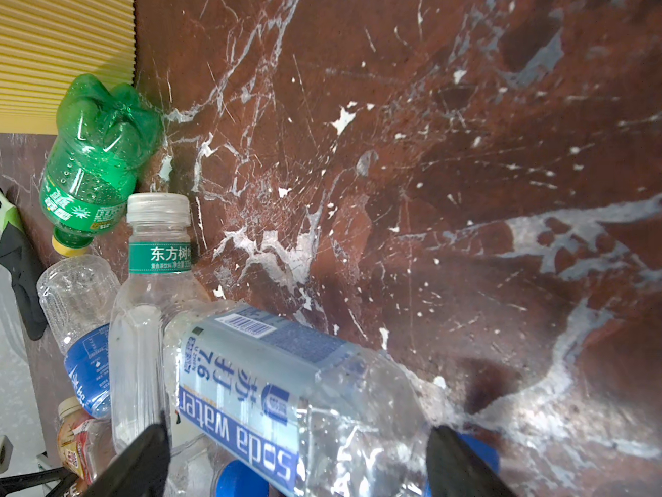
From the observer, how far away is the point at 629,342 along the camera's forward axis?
0.403 ft

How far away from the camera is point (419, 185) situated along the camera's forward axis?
15.1 centimetres

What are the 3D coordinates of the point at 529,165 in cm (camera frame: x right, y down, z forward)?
(6.9, -2.8, 13.0)

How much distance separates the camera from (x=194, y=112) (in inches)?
8.81

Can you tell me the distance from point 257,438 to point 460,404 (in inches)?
3.46

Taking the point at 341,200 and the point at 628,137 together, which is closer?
the point at 628,137

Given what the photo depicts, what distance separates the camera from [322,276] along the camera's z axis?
18.4 centimetres

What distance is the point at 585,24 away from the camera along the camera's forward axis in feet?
0.386

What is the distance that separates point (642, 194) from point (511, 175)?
0.035m

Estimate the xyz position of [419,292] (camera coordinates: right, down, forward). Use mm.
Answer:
(38, 18, 158)

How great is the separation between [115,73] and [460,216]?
10.28 inches

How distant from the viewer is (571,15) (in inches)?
4.69

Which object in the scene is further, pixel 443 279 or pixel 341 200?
pixel 341 200

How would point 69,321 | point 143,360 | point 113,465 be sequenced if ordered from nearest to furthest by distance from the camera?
1. point 113,465
2. point 143,360
3. point 69,321

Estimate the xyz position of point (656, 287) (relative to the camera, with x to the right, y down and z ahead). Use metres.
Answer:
(0.099, 0.011, 0.118)

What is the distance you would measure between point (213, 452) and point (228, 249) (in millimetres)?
133

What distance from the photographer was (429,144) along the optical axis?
14.7 centimetres

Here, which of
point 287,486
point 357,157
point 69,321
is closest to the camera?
point 287,486

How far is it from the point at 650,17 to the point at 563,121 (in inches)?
1.21

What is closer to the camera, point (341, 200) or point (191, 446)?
point (341, 200)

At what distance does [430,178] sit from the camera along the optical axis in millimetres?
149

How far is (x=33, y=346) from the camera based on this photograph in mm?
521

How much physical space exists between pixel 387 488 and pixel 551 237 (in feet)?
0.331
